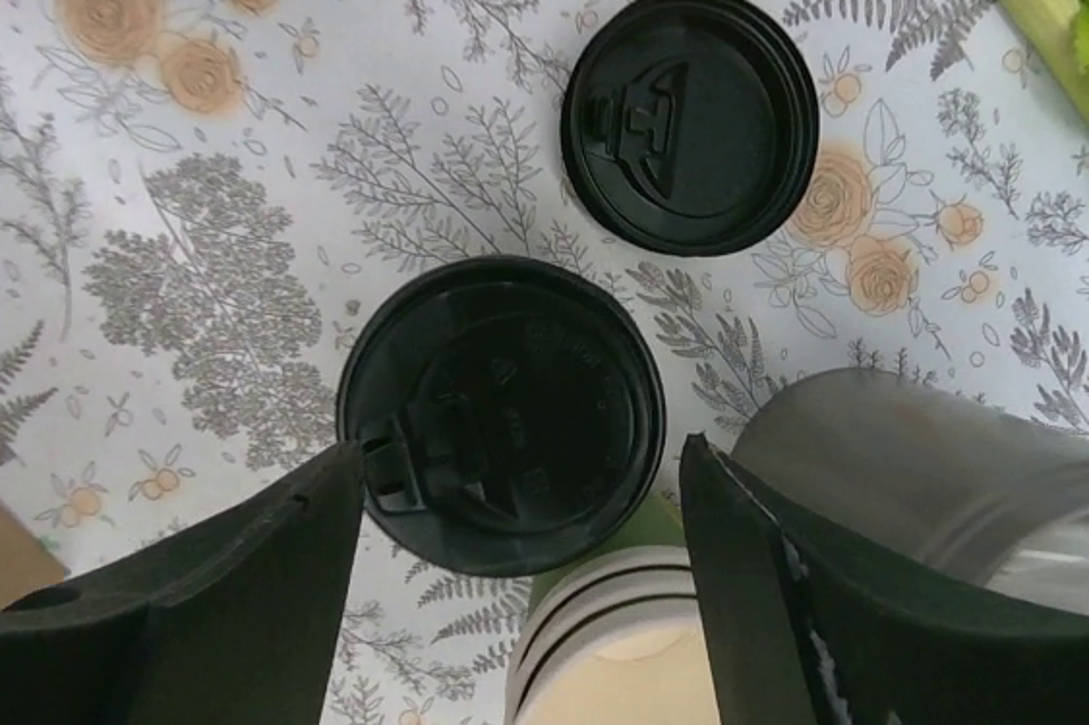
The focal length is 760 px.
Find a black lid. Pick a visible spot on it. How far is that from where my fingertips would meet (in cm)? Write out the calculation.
Where the fingertips would meet: at (521, 458), depth ~ 14.9 cm
Black lid: at (689, 105), depth ~ 27.3 cm
Forward = object depth - fingertip depth = 27.3 - 14.9 = 12.4 cm
Right of the fingertips ~ 5.9 cm
Down from the fingertips ~ -11.1 cm
Distance = sqrt(forward**2 + right**2 + down**2) = sqrt(12.4**2 + 5.9**2 + (-11.1)**2) = 17.7 cm
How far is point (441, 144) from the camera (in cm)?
30.0
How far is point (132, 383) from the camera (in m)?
0.313
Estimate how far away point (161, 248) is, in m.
0.304
